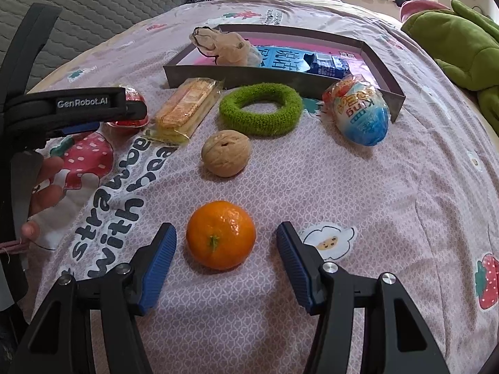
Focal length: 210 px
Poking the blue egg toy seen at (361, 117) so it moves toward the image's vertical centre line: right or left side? right
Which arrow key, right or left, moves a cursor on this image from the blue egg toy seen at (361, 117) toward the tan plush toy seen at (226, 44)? left
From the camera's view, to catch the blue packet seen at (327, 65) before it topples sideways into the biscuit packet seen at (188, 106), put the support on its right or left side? left
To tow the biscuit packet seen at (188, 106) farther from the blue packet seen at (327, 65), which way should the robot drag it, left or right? left
